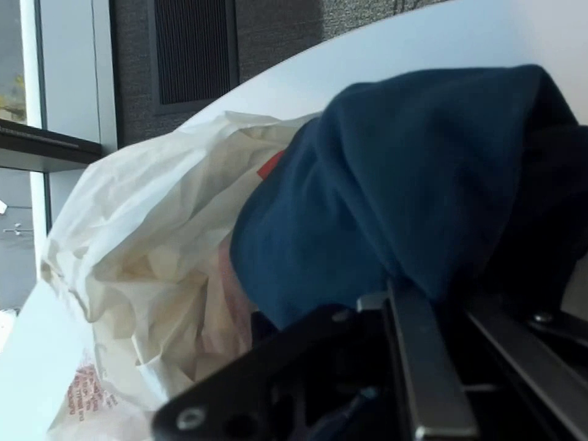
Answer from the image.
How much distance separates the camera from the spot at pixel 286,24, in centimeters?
115.0 cm.

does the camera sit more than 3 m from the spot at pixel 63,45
No.

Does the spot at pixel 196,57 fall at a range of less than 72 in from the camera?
Yes.

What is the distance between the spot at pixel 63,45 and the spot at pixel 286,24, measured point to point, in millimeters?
638 mm.

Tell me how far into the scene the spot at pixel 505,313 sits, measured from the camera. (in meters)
0.110 m.

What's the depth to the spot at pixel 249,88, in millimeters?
344 mm.

